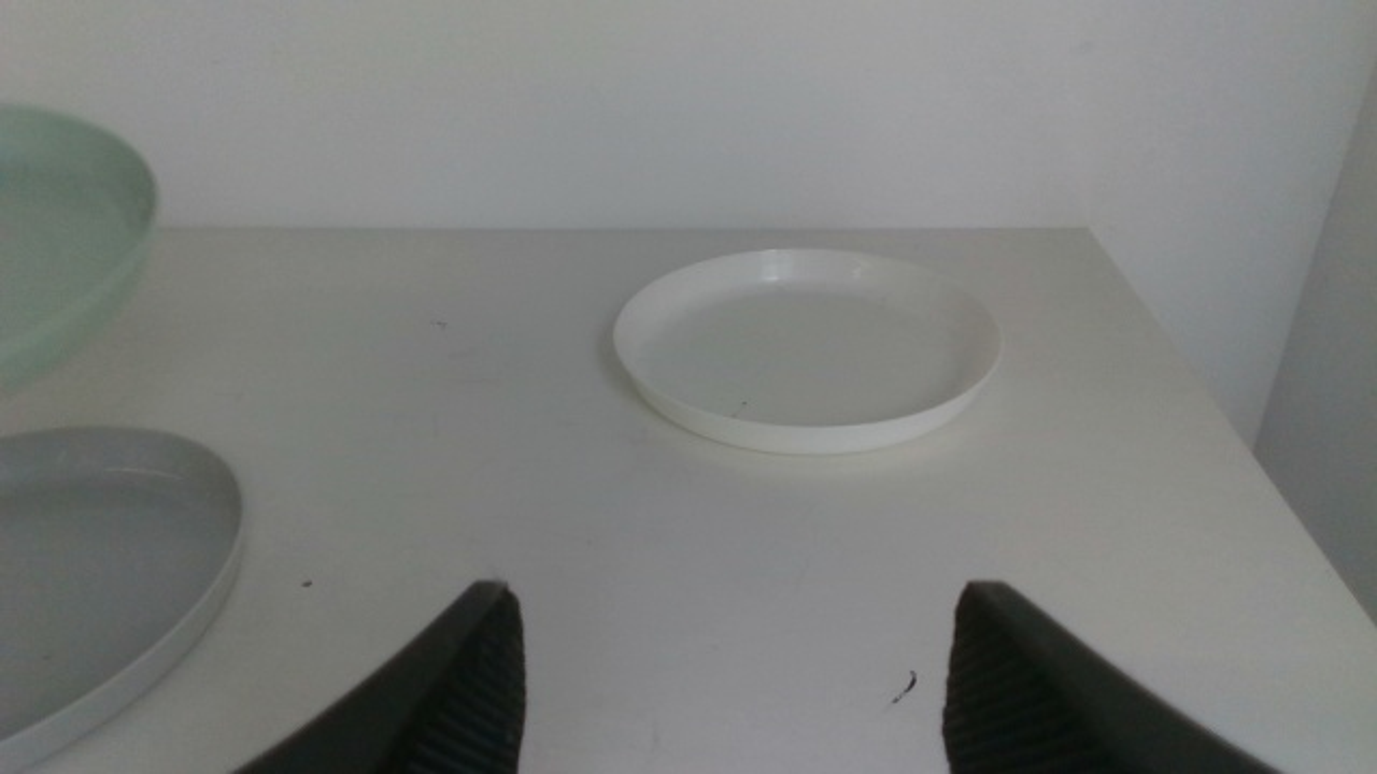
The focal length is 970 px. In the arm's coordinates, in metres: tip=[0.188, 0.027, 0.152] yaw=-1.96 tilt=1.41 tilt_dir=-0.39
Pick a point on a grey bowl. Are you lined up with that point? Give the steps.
Grey bowl: pixel (87, 568)
Spot straight below the gripper: below the image
Gap right in the image ≈ -0.232 m
Gap up in the image ≈ 0.191 m
Image right, in the arm's axes = (cos(yaw), sin(yaw)) = (cos(-1.96), sin(-1.96)) = (-0.379, -0.925)
Image up, in the arm's axes = (-sin(yaw), cos(yaw)) = (0.925, -0.379)
Move = gap right × image right + gap up × image up = -0.232 × (-0.379, -0.925) + 0.191 × (0.925, -0.379) = (0.265, 0.142) m
Target = tip + move = (0.188, 0.027) + (0.265, 0.142) = (0.453, 0.169) m
Distance to move = √(0.265² + 0.142²) = 0.301 m
Lined up (within 0.02 m)? 0.301 ≥ 0.02, so no
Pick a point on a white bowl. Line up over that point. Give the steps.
White bowl: pixel (807, 347)
Spot straight below the gripper: below the image
Gap right in the image ≈ 0.048 m
Gap up in the image ≈ 0.346 m
Image right, in the arm's axes = (cos(yaw), sin(yaw)) = (cos(-1.96), sin(-1.96)) = (-0.379, -0.925)
Image up, in the arm's axes = (-sin(yaw), cos(yaw)) = (0.925, -0.379)
Move = gap right × image right + gap up × image up = 0.048 × (-0.379, -0.925) + 0.346 × (0.925, -0.379) = (0.302, -0.176) m
Target = tip + move = (0.188, 0.027) + (0.302, -0.176) = (0.490, -0.149) m
Distance to move = √(0.302² + (-0.176)²) = 0.350 m
Lined up to begin with (within 0.02 m)? 0.350 ≥ 0.02, so no
